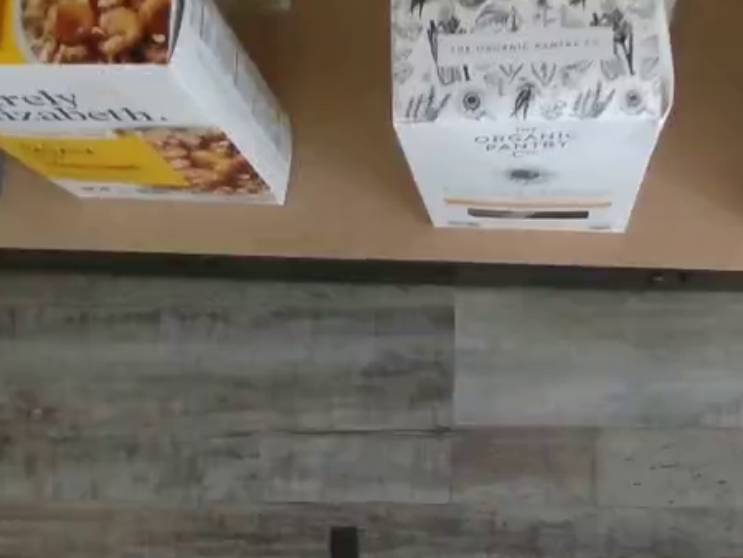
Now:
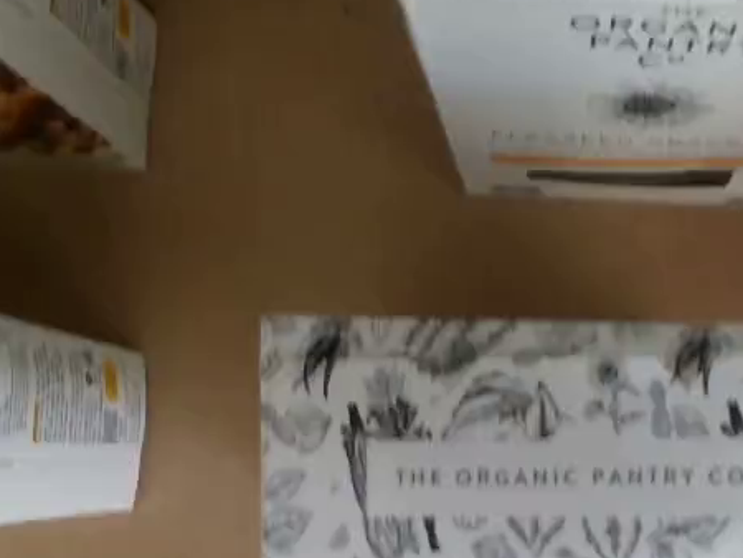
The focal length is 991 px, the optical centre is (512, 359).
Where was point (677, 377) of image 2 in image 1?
[570, 3]
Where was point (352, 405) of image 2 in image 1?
[431, 20]
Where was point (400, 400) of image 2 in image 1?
[451, 17]
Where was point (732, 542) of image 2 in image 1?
[593, 72]
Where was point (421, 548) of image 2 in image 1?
[461, 80]
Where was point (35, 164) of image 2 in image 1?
[226, 2]
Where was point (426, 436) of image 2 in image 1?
[463, 32]
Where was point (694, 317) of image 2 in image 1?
hidden
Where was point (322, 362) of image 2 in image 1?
[418, 3]
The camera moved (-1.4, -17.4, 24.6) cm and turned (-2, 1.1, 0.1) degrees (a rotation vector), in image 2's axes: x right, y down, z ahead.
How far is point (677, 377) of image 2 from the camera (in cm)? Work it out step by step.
In image 1: (570, 3)
Lens distortion: small
Corrected for the turn = (570, 3) rotated by (2, -1.1, -0.1) degrees = (551, -36)
Shift in y = -36 − 377 = -413 px
Pixels from centre = -36 − 359 = -395 px
Depth = (focal length × move down − pixels from centre × move ahead) ÷ shift = (991 × (-17.4) − (-395) × 24.6) ÷ (-413) = (-17243.4 − (-9717)) ÷ (-413) = -7526.4 ÷ (-413) = 18.2 cm
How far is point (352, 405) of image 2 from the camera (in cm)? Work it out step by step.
In image 1: (431, 20)
Lens distortion: small
Corrected for the turn = (431, 20) rotated by (2, -1.1, -0.1) degrees = (410, -20)
Shift in y = -20 − 405 = -425 px
Pixels from centre = -20 − 359 = -379 px
Depth = (focal length × move down − pixels from centre × move ahead) ÷ shift = (991 × (-17.4) − (-379) × 24.6) ÷ (-425) = (-17243.4 − (-9323.4)) ÷ (-425) = -7920 ÷ (-425) = 18.6 cm
